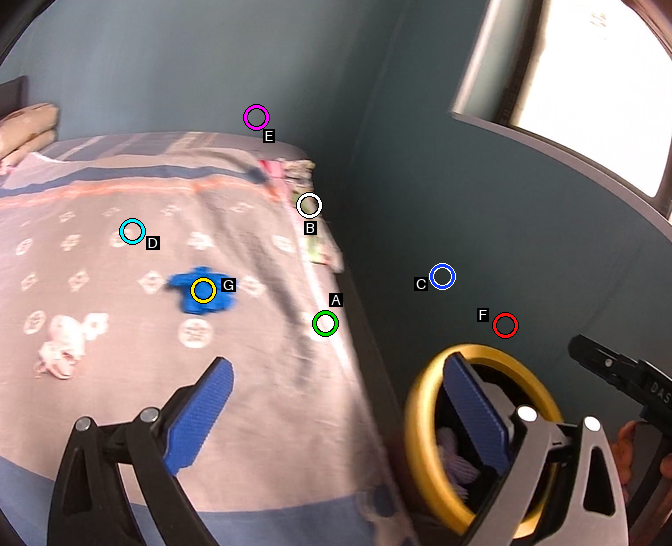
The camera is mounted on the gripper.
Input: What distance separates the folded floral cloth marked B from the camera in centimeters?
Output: approximately 70.8 centimeters
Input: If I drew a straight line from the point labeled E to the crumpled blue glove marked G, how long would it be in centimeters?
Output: approximately 135.2 centimeters
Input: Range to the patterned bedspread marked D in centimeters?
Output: approximately 39.1 centimeters
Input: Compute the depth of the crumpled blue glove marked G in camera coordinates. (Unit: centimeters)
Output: approximately 33.5 centimeters
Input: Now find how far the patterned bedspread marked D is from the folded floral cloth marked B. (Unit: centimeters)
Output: approximately 45.2 centimeters
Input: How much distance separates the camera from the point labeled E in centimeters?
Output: approximately 130.0 centimeters
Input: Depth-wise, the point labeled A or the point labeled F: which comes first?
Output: the point labeled A
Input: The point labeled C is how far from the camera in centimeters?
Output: approximately 72.3 centimeters
